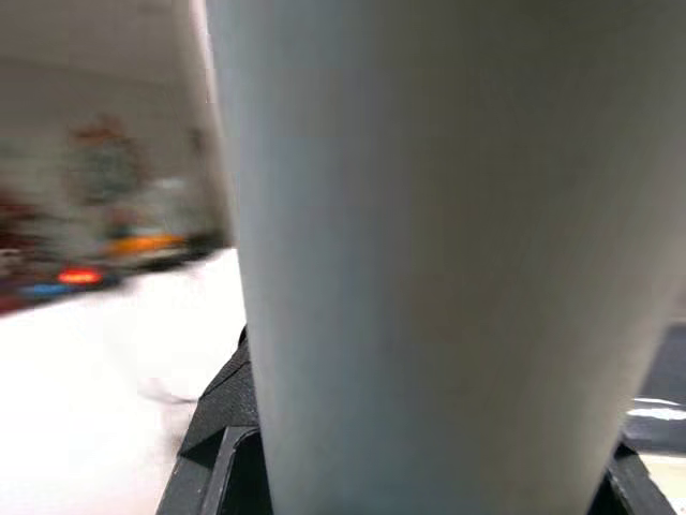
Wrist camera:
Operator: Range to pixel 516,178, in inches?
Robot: Somewhere near 1.5 in.
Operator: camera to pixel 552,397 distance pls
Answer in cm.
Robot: It's 5.0 cm away.
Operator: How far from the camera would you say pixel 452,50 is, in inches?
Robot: Maybe 1.4 in.
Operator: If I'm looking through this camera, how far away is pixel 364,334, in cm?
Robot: Estimated at 4.7 cm.
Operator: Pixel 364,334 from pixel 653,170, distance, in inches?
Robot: 1.3 in
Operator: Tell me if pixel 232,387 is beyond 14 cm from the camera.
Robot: no
